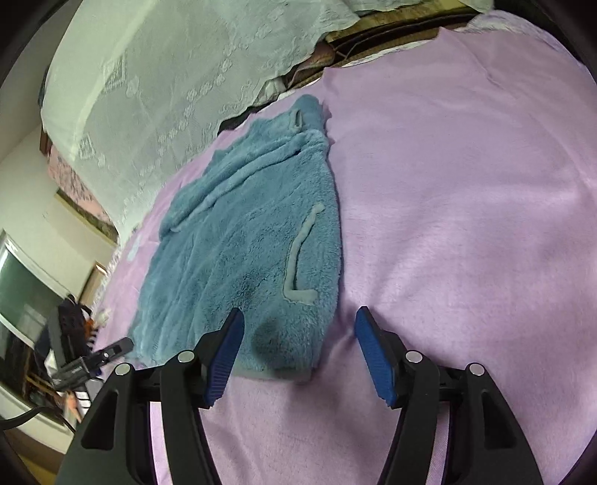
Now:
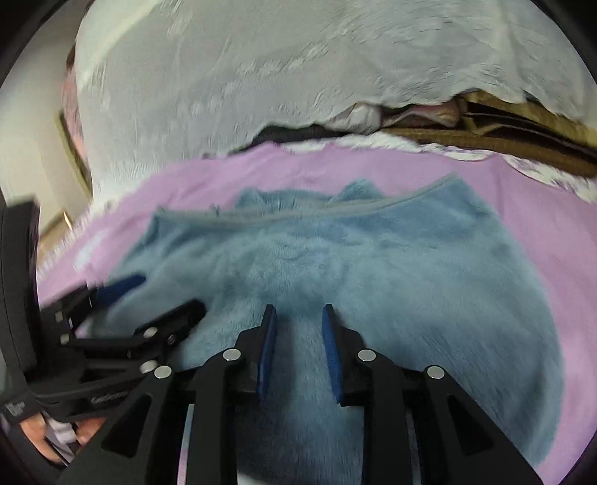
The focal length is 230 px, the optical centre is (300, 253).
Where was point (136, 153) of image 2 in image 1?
[142, 183]
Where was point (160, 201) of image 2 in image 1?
[173, 192]
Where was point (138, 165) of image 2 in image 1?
[146, 190]
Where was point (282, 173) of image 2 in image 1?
[232, 141]
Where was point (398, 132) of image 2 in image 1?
[297, 85]
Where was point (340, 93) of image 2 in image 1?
[253, 82]
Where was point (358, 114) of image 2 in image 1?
[269, 88]
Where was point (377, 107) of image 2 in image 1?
[278, 78]
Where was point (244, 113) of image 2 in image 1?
[204, 122]
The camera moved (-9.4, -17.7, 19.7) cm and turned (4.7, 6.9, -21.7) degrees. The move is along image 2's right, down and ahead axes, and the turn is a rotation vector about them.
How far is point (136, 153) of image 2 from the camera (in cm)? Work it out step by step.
Same point in image 1: (142, 183)
Lens distortion: too large to triangulate
Depth ≈ 60.3 cm
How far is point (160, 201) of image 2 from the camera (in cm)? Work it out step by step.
Same point in image 1: (173, 192)
Lens distortion: too large to triangulate
Depth ≈ 36.8 cm
